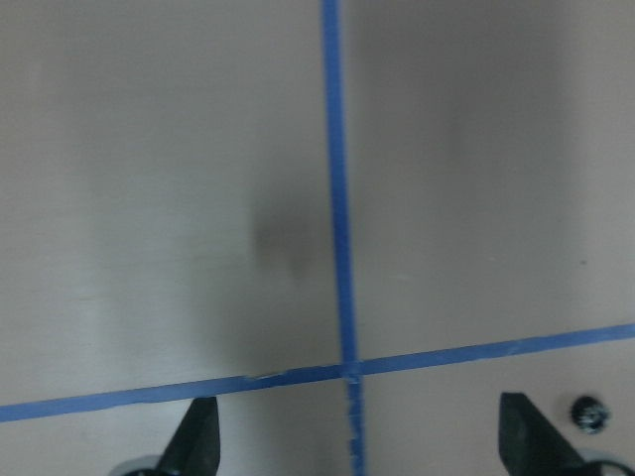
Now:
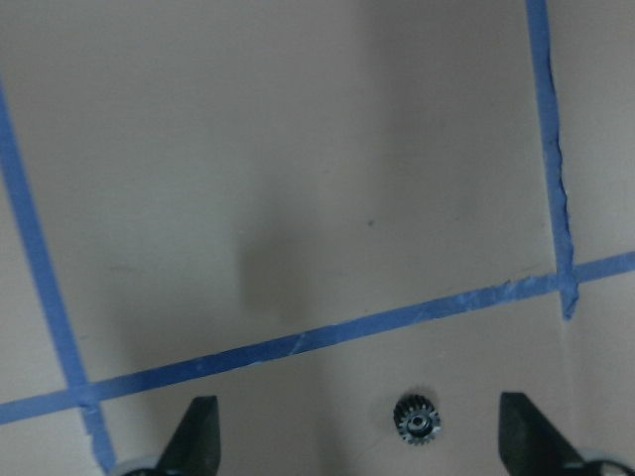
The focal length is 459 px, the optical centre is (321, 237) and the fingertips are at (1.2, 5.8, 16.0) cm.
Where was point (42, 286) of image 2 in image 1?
[341, 285]
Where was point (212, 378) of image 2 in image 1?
[445, 366]
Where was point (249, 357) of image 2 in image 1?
[477, 354]
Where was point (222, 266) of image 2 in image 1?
[469, 287]
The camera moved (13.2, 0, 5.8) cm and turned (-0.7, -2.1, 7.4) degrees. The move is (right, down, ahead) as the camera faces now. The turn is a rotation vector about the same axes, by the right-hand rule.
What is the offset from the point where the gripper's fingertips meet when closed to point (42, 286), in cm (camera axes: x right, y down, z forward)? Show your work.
Match in image 1: (341, 285)
Lens distortion: small
Without the rotation = (341, 285) rotated by (0.7, 2.1, -7.4) degrees = (363, 275)
Parallax in x = 363 - 42 = 321 px
Pixels from centre = 363 - 321 = 42 px
Depth = (focal length * move right - pixels from centre * move ahead) / parallax = (459 * 13.2 - 42 * 5.8) / 321 = (6058.8 - 243.6) / 321 = 5815.2 / 321 = 18.1 cm
Right of the camera = (x - centre x) * depth / focal length = (42 - 321) * 18.1 / 459 = -11.0 cm
Down from the camera = (y - centre y) * depth / focal length = (286 - 237) * 18.1 / 459 = 1.9 cm
Offset = (right, down, depth) - fingertips = (-11.0, 1.9, 18.1) - (1.2, 5.8, 16.0) = (-12.2, -3.9, 2.1) cm
Between the fingers? no
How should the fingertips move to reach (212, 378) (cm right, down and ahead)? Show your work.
Match in image 1: (445, 366)
Lens distortion: small
Without the rotation = (445, 366) rotated by (0.7, 2.1, -7.4) degrees = (478, 343)
Parallax in x = 478 - 212 = 266 px
Pixels from centre = 478 - 321 = 157 px
Depth = (focal length * move right - pixels from centre * move ahead) / parallax = (459 * 13.2 - 157 * 5.8) / 266 = (6058.8 - 910.6) / 266 = 5148.2 / 266 = 19.4 cm
Right of the camera = (x - centre x) * depth / focal length = (212 - 321) * 19.4 / 459 = -4.6 cm
Down from the camera = (y - centre y) * depth / focal length = (378 - 237) * 19.4 / 459 = 6.0 cm
Offset = (right, down, depth) - fingertips = (-4.6, 6.0, 19.4) - (1.2, 5.8, 16.0) = (-5.8, 0.2, 3.4) cm
Between the fingers? no
